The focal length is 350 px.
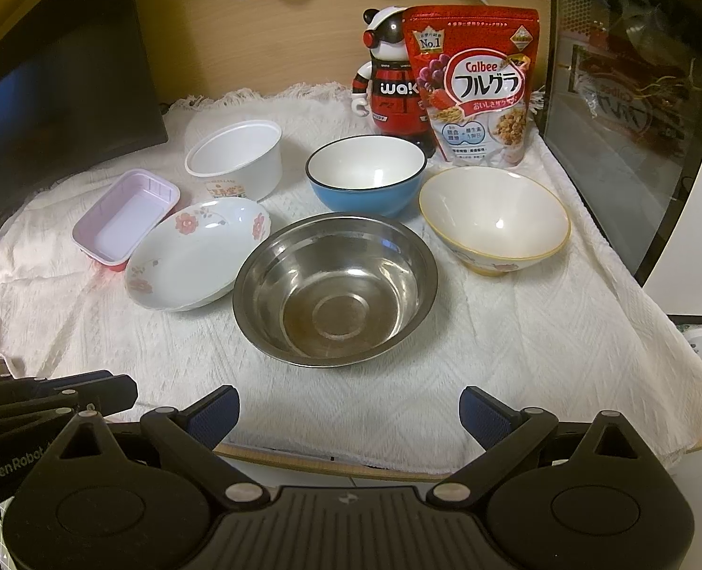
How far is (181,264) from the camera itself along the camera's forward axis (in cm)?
40.9

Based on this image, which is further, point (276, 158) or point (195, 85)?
point (195, 85)

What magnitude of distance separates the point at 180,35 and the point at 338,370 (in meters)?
0.667

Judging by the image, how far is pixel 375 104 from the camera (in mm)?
475

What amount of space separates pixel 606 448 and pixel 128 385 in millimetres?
202

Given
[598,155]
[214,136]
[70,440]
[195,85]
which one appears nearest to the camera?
[70,440]

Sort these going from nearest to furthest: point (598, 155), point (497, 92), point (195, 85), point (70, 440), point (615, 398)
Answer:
1. point (70, 440)
2. point (615, 398)
3. point (598, 155)
4. point (497, 92)
5. point (195, 85)

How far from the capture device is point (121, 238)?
452mm

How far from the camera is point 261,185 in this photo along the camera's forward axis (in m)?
0.469

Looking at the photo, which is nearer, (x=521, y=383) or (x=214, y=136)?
(x=521, y=383)

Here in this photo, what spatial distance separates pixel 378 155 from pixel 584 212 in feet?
0.878

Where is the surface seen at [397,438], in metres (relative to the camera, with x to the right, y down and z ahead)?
(0.036, 0.118, 0.254)

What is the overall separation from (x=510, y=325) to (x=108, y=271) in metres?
0.514

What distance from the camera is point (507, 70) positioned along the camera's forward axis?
0.415m

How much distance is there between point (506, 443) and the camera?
69mm

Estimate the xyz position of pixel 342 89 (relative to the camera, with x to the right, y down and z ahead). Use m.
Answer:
(-0.014, -0.346, 0.560)

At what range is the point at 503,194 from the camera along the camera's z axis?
1.194 ft

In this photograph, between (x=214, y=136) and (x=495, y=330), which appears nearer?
(x=495, y=330)

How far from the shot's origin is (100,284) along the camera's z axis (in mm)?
409

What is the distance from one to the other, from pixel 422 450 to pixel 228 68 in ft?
2.232

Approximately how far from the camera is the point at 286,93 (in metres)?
0.573

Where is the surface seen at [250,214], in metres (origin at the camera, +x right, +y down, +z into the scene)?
(-0.124, -0.088, 0.422)

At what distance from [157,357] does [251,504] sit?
12.98 inches
